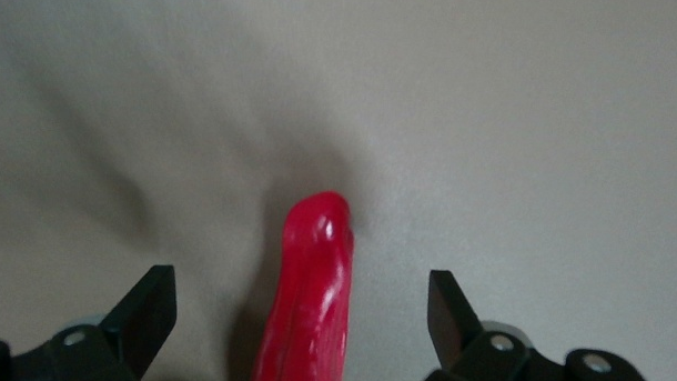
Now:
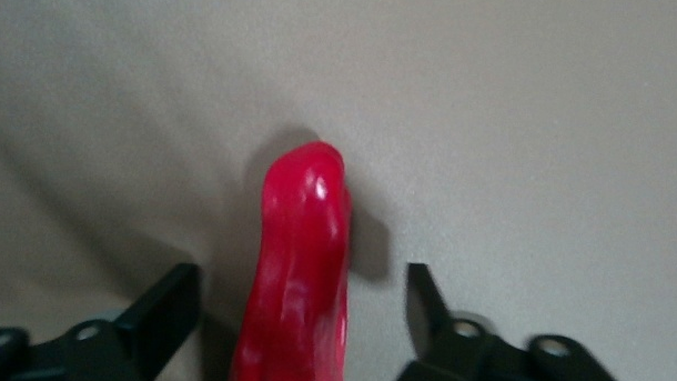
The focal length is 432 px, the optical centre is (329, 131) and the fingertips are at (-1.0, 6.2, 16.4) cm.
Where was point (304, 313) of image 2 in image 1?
[311, 330]
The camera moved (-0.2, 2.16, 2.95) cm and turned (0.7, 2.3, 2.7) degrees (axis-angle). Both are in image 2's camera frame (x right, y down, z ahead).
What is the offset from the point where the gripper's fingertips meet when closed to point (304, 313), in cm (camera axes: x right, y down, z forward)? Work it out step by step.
Same point in image 1: (311, 330)
Lens distortion: small
Without the rotation = (311, 330) rotated by (-0.7, -2.3, -2.7) degrees = (303, 338)
Parallax in y = 338 − 313 = 25 px
Pixels from centre = 338 − 131 = 207 px
Depth = (focal length × move down − pixels from centre × move ahead) ÷ parallax = (432 × 2.16 − 207 × 2.95) ÷ 25 = (933.12 − 610.65) ÷ 25 = 322.47 ÷ 25 = 12.9 cm
Right of the camera = (x − centre x) × depth ÷ focal length = (304 − 329) × 12.9 ÷ 432 = -0.7 cm
Down from the camera = (y − centre y) × depth ÷ focal length = (313 − 131) × 12.9 ÷ 432 = 5.4 cm
From the fingertips = (right, down, depth) − fingertips = (-0.7, 5.4, 12.9) − (-1.0, 6.2, 16.4) = (0.3, -0.8, -3.5) cm
If I closed now, would that point be between the fingertips? maybe
